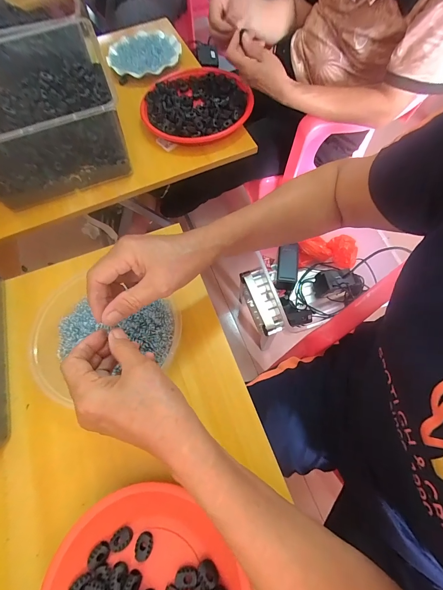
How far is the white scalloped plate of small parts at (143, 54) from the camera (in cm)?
70.7
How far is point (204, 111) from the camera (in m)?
0.590
